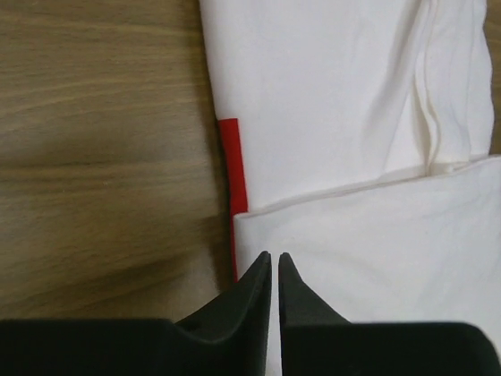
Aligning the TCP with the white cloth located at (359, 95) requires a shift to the right.
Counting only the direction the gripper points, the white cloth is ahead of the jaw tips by eleven centimetres.
